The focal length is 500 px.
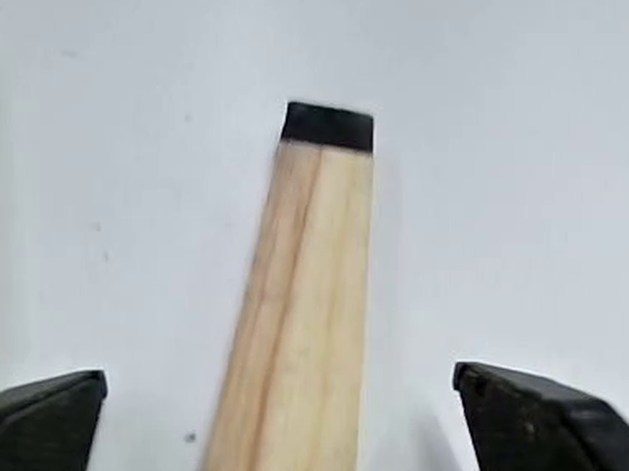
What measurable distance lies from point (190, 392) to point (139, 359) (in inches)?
0.52

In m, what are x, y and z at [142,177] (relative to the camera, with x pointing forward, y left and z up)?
(0.138, 0.046, 0.015)

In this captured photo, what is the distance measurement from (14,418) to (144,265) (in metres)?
0.057

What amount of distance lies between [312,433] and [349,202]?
62 mm

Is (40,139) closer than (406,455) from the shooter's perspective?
No

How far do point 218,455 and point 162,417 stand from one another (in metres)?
0.018

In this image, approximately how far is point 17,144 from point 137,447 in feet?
0.302

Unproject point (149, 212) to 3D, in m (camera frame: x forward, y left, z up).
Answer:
(0.129, 0.042, 0.006)

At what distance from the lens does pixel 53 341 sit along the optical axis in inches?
4.20

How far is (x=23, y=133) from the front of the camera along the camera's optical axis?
14.2 cm

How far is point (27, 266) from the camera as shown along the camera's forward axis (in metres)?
0.117

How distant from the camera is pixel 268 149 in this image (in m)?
0.151

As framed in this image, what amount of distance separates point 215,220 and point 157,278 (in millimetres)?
24

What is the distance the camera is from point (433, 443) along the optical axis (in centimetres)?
10.4

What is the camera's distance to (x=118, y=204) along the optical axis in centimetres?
13.0

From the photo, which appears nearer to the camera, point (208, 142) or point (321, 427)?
point (321, 427)

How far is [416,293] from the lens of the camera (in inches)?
5.06

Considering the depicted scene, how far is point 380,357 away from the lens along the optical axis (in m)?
0.116

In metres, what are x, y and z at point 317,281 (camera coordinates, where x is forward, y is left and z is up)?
(0.115, -0.001, -0.011)

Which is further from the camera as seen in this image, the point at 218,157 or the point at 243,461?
the point at 218,157

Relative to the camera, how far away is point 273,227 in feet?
0.409
